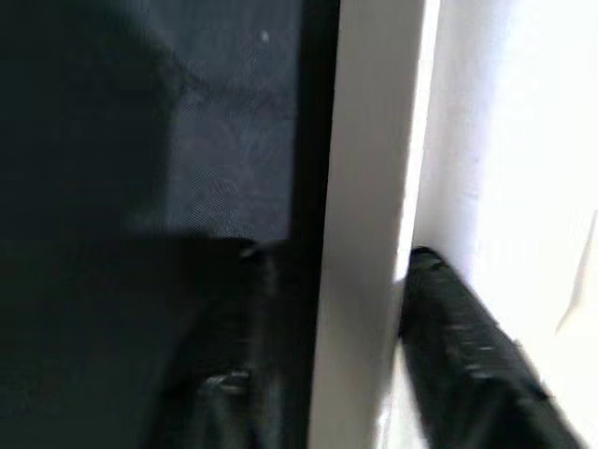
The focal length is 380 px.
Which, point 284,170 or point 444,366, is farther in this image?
point 284,170

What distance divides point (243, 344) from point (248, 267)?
2.3 cm

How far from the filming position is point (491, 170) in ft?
0.28

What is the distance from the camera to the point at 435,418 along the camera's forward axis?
0.07 metres

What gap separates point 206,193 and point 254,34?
43 mm

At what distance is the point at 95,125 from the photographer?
0.09 metres

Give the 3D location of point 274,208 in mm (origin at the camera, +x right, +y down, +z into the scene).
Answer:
(-7, -4, 109)

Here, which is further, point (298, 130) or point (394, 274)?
point (298, 130)

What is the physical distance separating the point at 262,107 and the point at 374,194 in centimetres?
4.2

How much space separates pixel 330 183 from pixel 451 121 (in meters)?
0.03

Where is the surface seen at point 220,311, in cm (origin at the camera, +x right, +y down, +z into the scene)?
(-1.5, 1.7, 7.2)

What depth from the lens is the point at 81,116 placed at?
0.09m

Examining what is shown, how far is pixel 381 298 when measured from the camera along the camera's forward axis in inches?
3.16

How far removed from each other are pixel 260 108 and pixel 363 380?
0.07 m

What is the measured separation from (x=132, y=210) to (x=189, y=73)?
0.04 m

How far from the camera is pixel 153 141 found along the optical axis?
96 mm

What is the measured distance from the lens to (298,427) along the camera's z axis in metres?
0.13

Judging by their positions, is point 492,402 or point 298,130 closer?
point 492,402

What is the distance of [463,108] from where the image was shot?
3.18 inches

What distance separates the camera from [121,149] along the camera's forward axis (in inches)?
3.71

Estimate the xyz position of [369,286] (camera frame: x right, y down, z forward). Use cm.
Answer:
(1.5, 1.4, 8.3)
